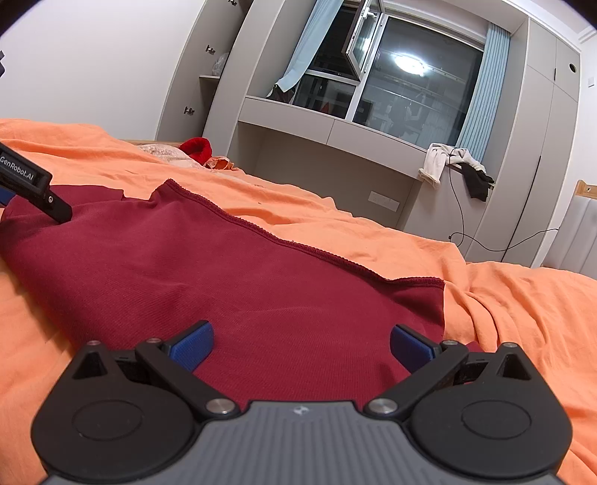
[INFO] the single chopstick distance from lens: not in view
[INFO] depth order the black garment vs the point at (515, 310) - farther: the black garment
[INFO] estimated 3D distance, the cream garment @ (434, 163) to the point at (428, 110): 1.1 metres
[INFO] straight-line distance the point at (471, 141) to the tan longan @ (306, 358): tan longan not visible
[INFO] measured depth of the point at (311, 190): 2.3 metres
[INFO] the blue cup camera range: not in view
